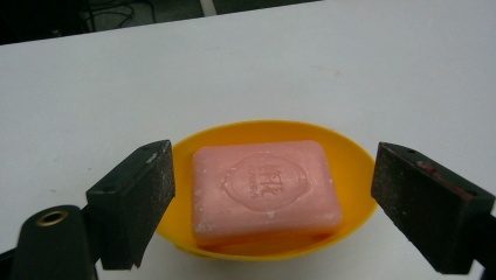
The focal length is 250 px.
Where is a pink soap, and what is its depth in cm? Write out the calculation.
Location: (266, 200)
Opposite edges: (193, 197), (333, 188)
Size in the image = sqrt((333 - 193)^2 + (197 - 188)^2) = 140 px
True size ≈ 7.3 cm
Distance from the camera = focal length * true size / size in the image = 250 * 7.3 / 140 = 13.0 cm
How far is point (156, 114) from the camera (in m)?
0.22
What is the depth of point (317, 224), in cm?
12.6
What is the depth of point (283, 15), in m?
0.30
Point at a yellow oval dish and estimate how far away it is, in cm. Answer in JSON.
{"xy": [350, 160], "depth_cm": 15.2}
